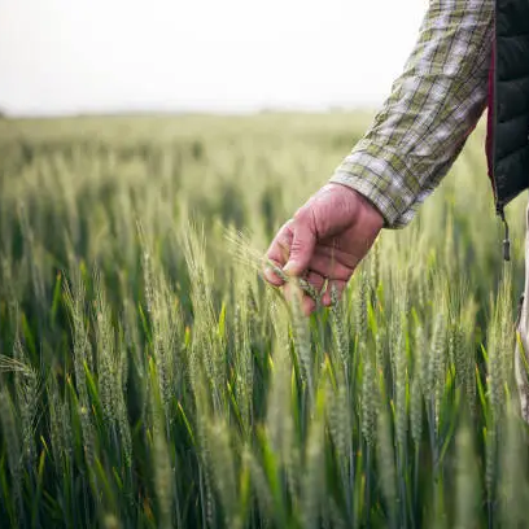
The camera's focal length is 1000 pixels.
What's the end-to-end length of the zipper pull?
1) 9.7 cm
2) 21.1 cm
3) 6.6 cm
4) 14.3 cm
3

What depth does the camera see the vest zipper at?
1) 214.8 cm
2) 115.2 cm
2

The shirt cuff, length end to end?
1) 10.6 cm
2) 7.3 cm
1

